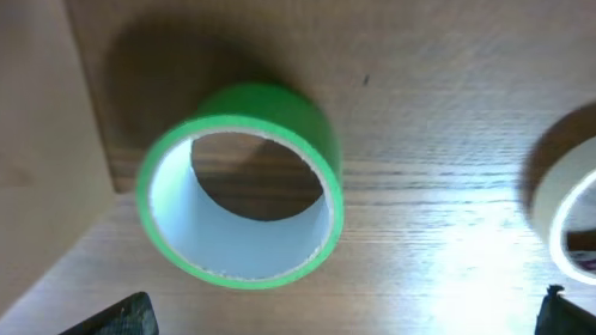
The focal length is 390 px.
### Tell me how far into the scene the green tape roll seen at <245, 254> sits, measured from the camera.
about 20.3 cm

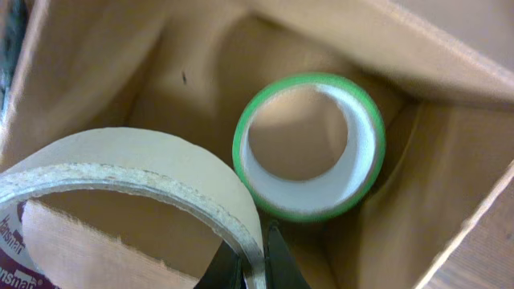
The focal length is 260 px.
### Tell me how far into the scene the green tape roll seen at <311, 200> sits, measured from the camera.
about 18.2 cm

